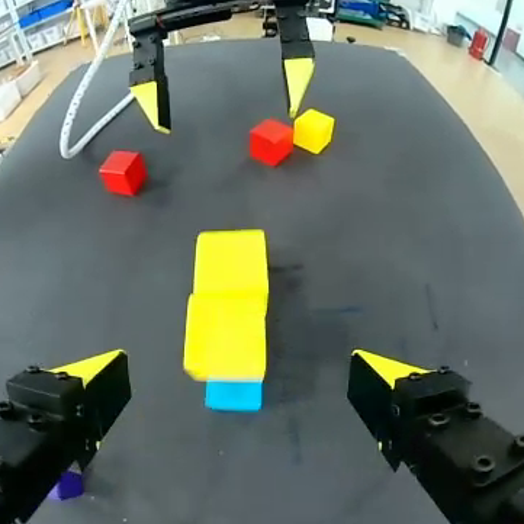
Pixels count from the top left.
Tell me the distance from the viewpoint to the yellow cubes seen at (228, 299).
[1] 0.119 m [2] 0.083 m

[1]

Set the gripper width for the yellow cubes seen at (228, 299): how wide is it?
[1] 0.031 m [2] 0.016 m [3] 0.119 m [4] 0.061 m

[1]

